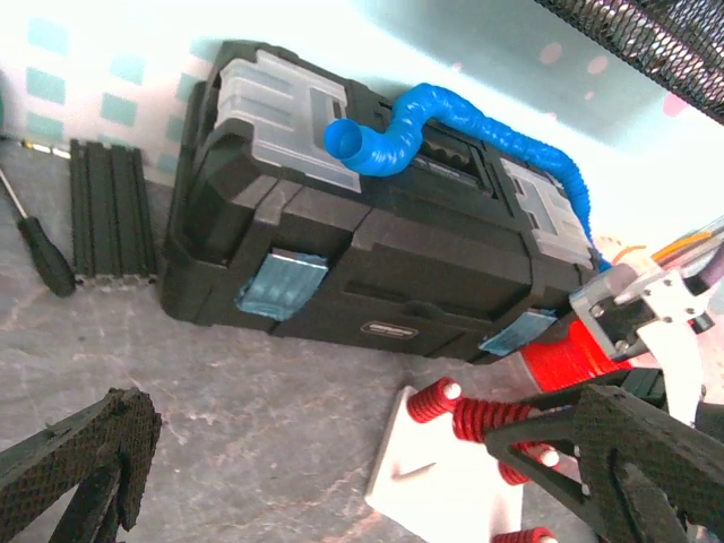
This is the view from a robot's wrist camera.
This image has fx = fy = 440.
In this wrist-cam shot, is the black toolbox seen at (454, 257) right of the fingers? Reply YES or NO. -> YES
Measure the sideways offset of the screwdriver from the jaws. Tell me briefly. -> 0.250 m to the left, more or less.
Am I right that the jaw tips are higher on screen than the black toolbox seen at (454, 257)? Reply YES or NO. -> NO.
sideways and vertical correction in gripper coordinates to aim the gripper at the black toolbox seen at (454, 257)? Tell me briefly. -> Shift 0.064 m to the right and 0.065 m down.
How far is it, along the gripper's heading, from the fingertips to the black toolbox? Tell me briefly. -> 0.250 m along the approach axis.
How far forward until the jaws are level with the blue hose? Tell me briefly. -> Approximately 0.217 m.
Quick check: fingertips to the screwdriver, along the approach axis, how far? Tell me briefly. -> 0.235 m in the pointing direction.
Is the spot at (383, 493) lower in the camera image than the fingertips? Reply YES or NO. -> YES.
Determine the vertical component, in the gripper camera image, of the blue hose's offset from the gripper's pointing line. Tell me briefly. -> Approximately 0.021 m up.
